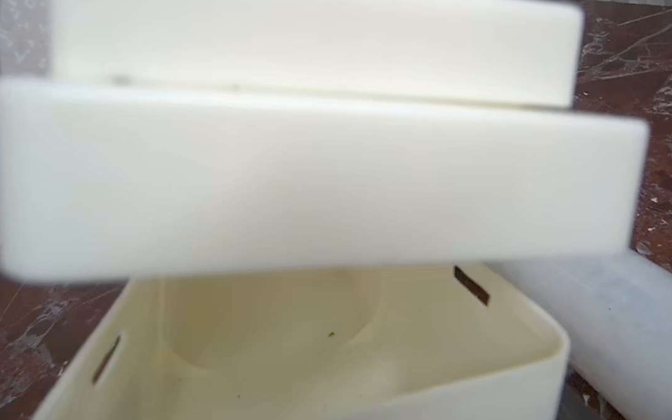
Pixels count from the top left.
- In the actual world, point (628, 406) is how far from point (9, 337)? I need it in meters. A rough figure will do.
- That's roughly 0.42 m.
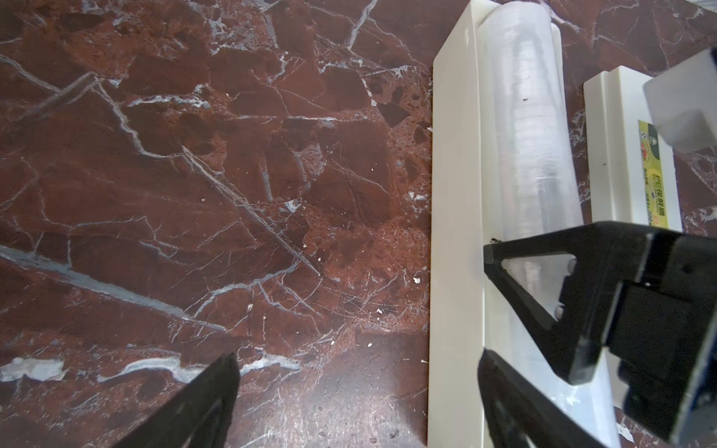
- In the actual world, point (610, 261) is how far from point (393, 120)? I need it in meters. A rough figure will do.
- That's roughly 0.19 m.
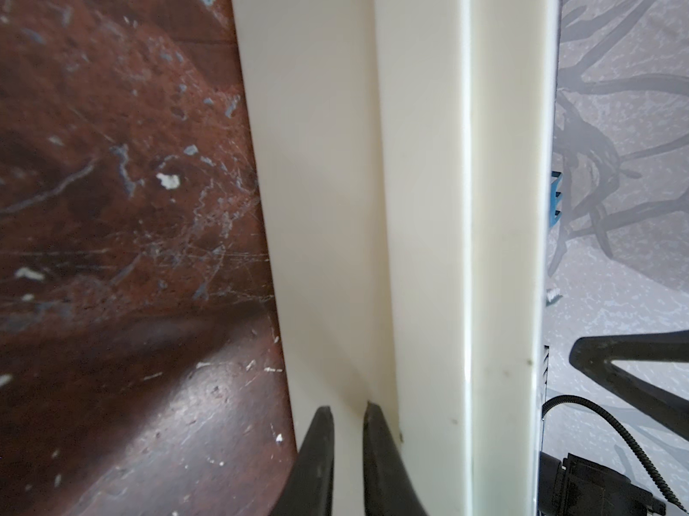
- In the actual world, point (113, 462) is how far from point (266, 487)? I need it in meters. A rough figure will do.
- That's roughly 0.07 m.
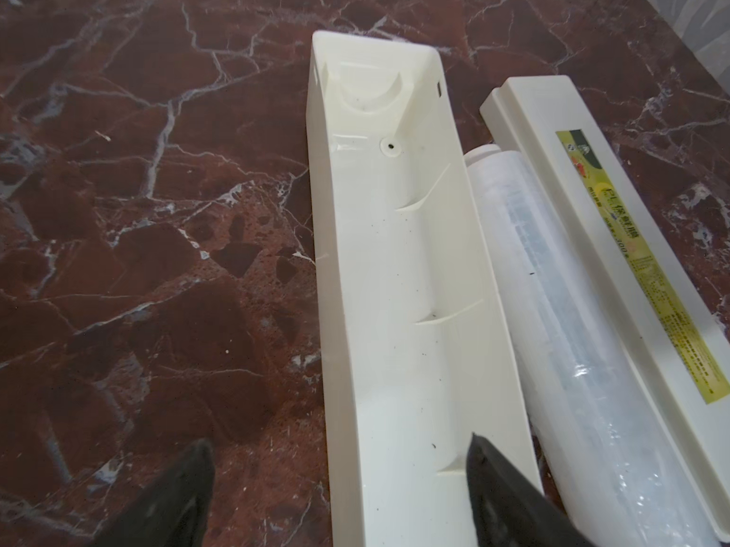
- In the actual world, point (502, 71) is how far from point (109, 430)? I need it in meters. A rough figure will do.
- That's roughly 0.44 m.
